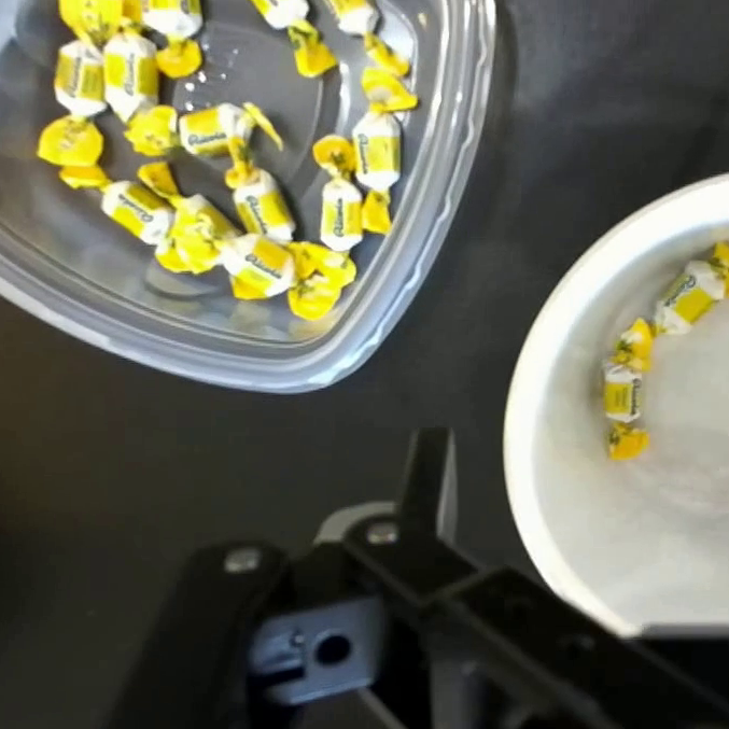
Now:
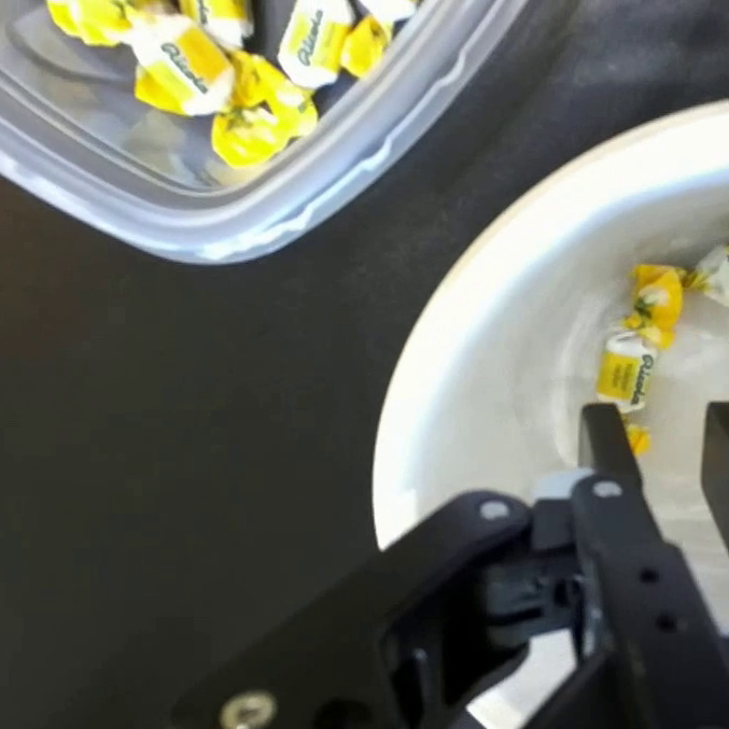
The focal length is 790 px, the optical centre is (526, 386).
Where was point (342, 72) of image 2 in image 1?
[365, 232]
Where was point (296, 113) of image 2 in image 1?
[340, 270]
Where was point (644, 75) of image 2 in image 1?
[569, 163]
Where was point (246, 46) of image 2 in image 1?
[294, 238]
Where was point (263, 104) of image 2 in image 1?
[315, 272]
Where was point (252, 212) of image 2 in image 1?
[342, 345]
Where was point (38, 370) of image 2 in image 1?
[205, 518]
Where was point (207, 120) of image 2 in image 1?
[283, 295]
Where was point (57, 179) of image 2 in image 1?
[210, 366]
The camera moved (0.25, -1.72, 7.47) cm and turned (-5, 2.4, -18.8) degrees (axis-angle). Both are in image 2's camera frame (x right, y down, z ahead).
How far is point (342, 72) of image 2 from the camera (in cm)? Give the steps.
Match in image 1: (365, 232)
Lens distortion: small
With the camera's turn undone = (365, 232) rotated by (5, -2.4, 18.8) degrees = (398, 108)
Shift in x = 398 - 342 = 56 px
Pixels from centre = 398 - 526 = -128 px
Depth = (focal length × move right - pixels from centre × move ahead) / shift = (790 × 0.25 - (-128) × 7.47) / 56 = (197.5 - (-956.16)) / 56 = 1153.66 / 56 = 20.6 cm
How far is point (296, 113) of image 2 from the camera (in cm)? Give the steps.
Match in image 1: (340, 270)
Lens distortion: small
With the camera's turn undone = (340, 270) rotated by (5, -2.4, 18.8) degrees = (362, 137)
Shift in x = 362 - 296 = 66 px
Pixels from centre = 362 - 526 = -164 px
Depth = (focal length × move right - pixels from centre × move ahead) / shift = (790 × 0.25 - (-164) × 7.47) / 66 = (197.5 - (-1225.08)) / 66 = 1422.58 / 66 = 21.6 cm
